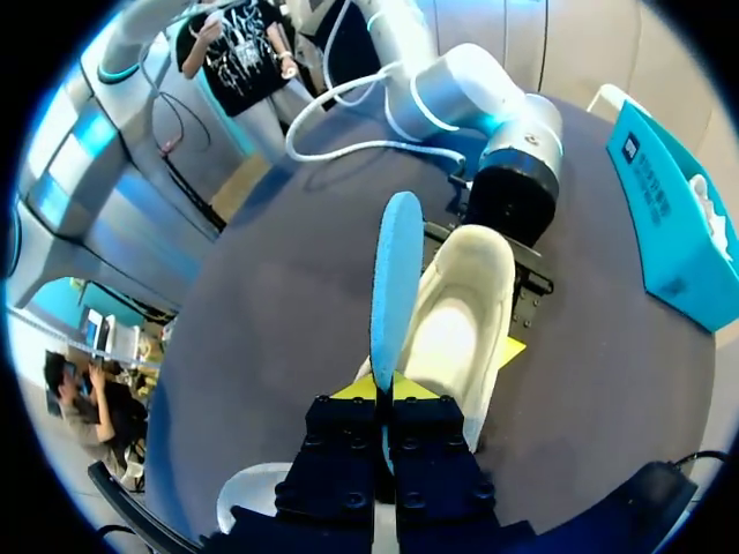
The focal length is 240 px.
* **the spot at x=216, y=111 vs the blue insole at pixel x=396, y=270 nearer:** blue insole at pixel x=396, y=270
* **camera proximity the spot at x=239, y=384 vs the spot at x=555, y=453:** spot at x=555, y=453
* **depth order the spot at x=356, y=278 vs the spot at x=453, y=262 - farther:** spot at x=356, y=278
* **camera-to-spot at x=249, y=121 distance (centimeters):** 83.5
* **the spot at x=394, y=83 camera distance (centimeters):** 25.5
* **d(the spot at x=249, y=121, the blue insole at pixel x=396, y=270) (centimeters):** 124.8
